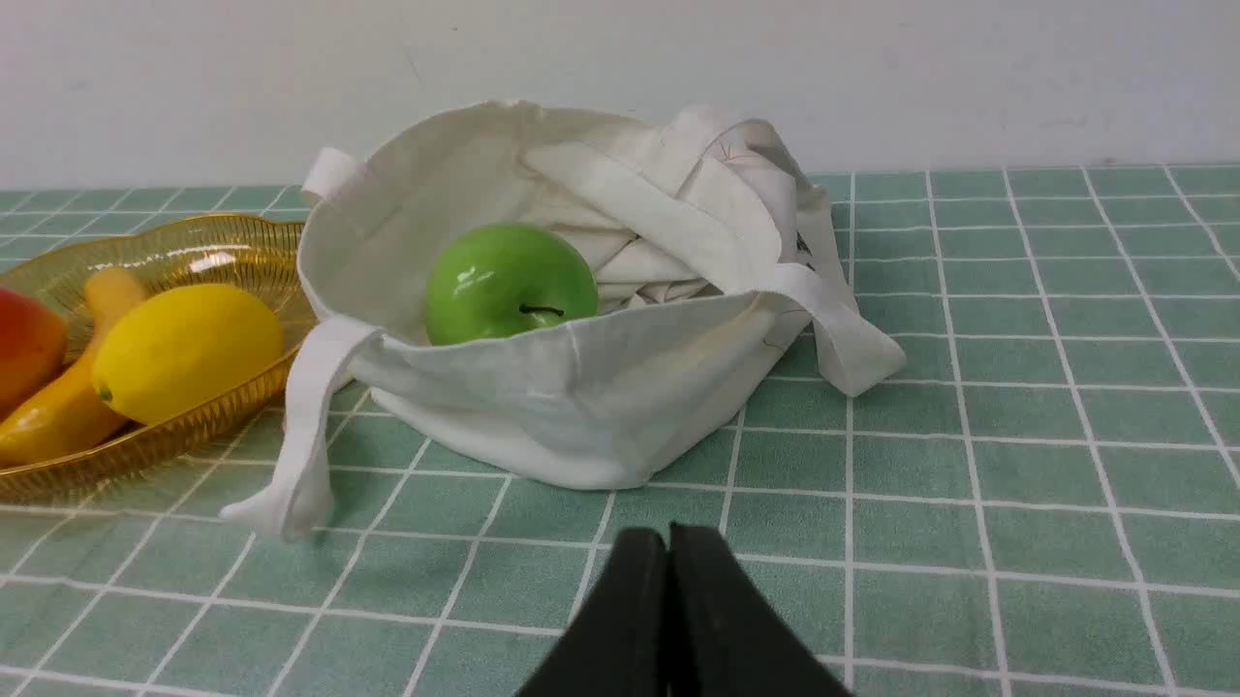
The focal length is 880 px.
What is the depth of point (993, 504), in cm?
34.3
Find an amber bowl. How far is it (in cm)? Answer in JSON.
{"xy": [221, 248], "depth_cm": 52.3}
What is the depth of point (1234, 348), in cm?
40.9
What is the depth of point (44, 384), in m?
0.442
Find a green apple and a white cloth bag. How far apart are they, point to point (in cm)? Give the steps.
Green apple: pixel (510, 287), depth ≈ 38.7 cm
White cloth bag: pixel (574, 403), depth ≈ 31.8 cm
Offset in the image plane ≈ 5.7 cm
Depth offset = 38.7 - 31.8 = 6.9 cm
Distance = √(offset in the image plane² + depth offset²) = √(5.7² + 6.9²) = 8.9 cm
